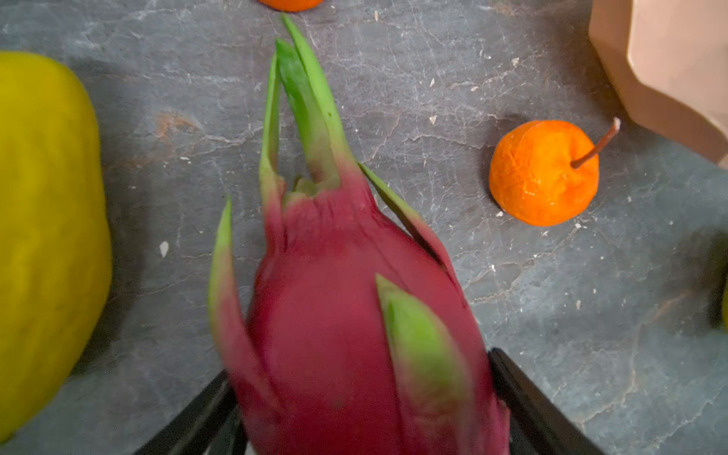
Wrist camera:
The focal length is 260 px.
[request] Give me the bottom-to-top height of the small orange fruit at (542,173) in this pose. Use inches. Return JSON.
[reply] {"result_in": 1.8}
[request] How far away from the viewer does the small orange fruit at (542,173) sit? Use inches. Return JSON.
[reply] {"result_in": 5.6}
